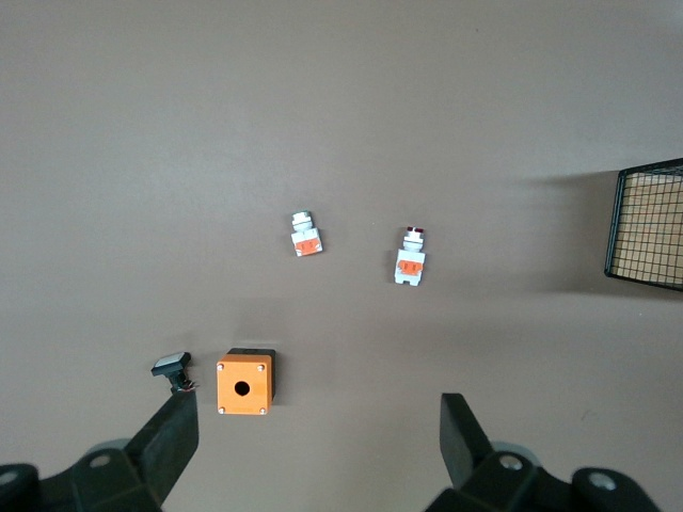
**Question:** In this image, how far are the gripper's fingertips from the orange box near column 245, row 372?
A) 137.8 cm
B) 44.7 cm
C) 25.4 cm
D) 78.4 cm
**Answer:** B

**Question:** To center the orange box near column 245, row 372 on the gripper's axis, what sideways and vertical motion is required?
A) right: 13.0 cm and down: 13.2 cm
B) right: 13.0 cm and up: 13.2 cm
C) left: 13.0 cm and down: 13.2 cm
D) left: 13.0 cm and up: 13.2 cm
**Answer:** C

